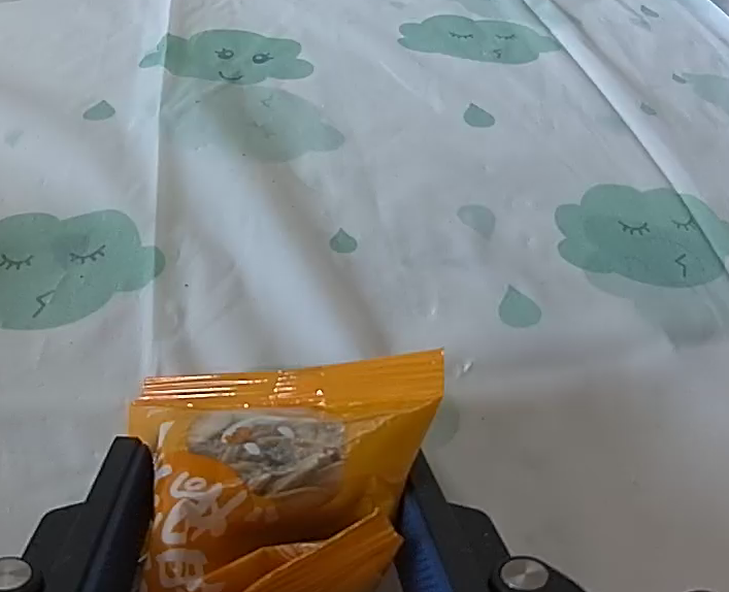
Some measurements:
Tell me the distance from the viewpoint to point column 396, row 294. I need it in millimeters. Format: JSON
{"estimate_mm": 162}
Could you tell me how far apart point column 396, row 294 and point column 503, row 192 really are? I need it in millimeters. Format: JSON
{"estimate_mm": 56}
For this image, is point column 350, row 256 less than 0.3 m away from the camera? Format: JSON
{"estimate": true}
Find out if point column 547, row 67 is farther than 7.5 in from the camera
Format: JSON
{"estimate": true}
